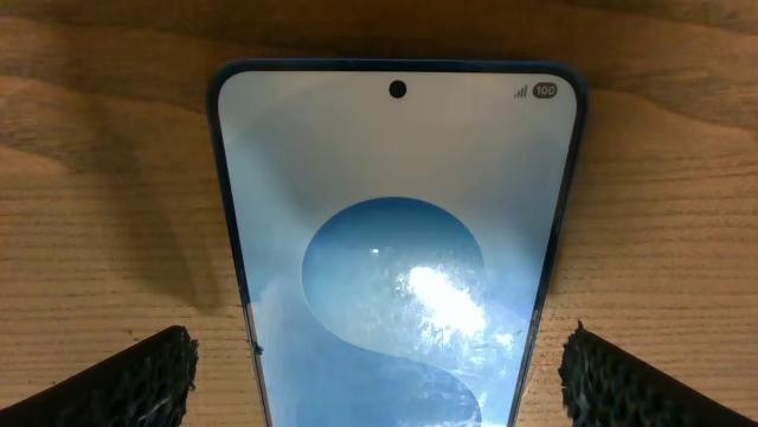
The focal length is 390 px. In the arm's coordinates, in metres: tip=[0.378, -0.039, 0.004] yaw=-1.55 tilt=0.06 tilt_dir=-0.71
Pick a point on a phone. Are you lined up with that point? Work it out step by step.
Phone: at (396, 161)
Where the gripper would land: (377, 333)
Gap right in the image ~ 0.004 m
Gap up in the image ~ 0.046 m
Image right, in the arm's axes = (cos(yaw), sin(yaw)) = (cos(-1.55), sin(-1.55)) = (0.021, -1.000)
Image up, in the arm's axes = (-sin(yaw), cos(yaw)) = (1.000, 0.021)
Move = gap right * image right + gap up * image up = 0.004 * (0.021, -1.000) + 0.046 * (1.000, 0.021) = (0.046, -0.003) m
Goal = tip + move = (0.378, -0.039) + (0.046, -0.003) = (0.424, -0.042) m
Distance to move = sqrt(0.046**2 + (-0.003)**2) = 0.046 m
Lined up (within 0.02 m)? 0.046 >= 0.02, so no
